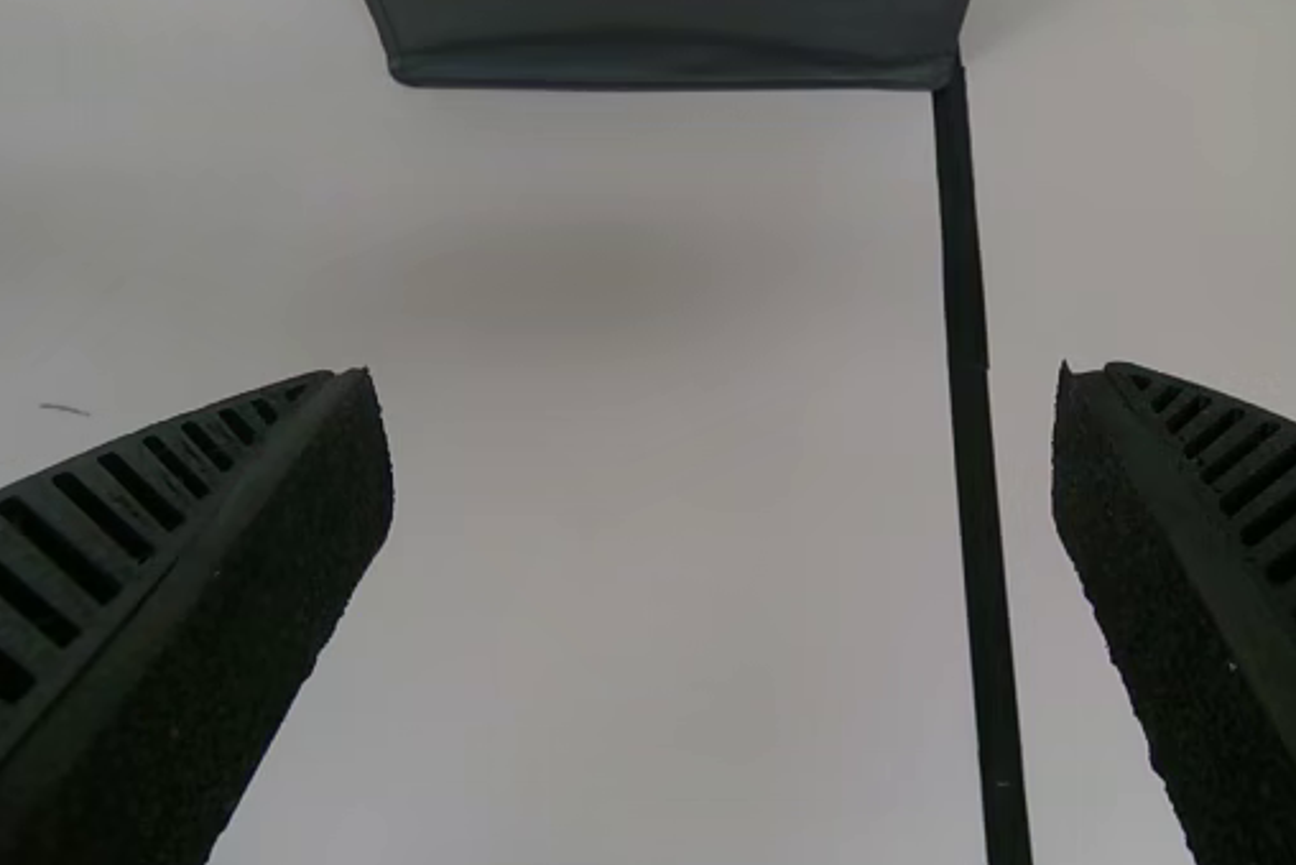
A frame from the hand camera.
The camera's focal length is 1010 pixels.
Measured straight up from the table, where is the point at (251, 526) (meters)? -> Approx. 0.342 m
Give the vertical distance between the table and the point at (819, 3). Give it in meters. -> Approx. 0.062 m
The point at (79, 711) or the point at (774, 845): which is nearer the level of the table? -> The point at (774, 845)
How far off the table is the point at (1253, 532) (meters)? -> Approx. 0.347 m
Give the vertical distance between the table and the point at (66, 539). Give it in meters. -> Approx. 0.347 m
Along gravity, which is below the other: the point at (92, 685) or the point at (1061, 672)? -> The point at (1061, 672)
